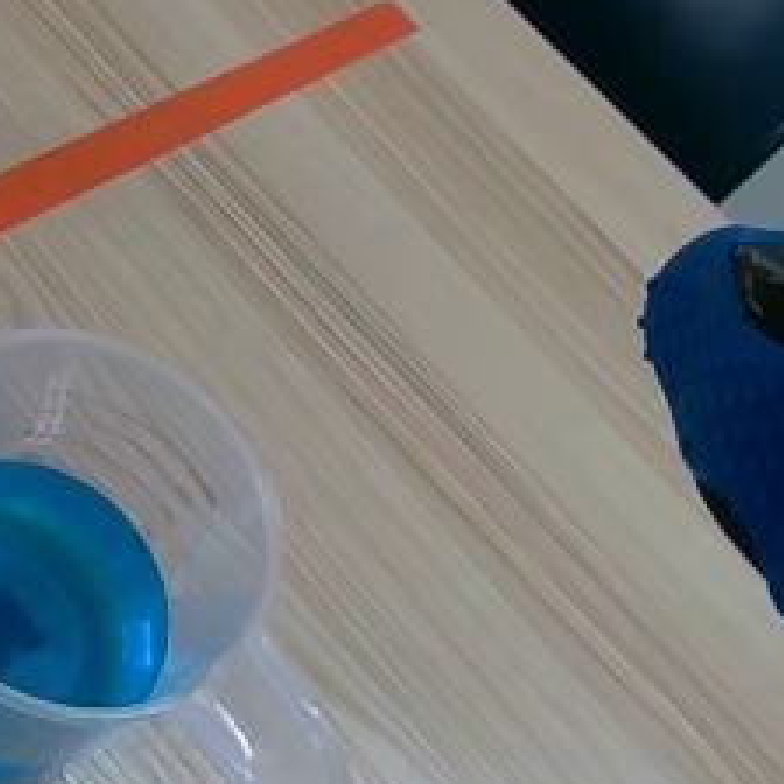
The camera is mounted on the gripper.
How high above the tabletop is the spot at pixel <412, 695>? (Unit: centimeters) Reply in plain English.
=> Its height is 0.0 cm.
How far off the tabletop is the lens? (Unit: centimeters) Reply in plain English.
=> The camera is at 35.4 cm.
